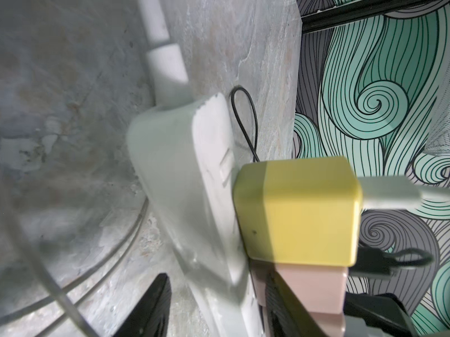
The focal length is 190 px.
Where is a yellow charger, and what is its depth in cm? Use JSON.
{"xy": [297, 200], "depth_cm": 7.3}
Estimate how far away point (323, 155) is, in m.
0.57
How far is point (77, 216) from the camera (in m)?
0.10
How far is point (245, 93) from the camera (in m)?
0.25
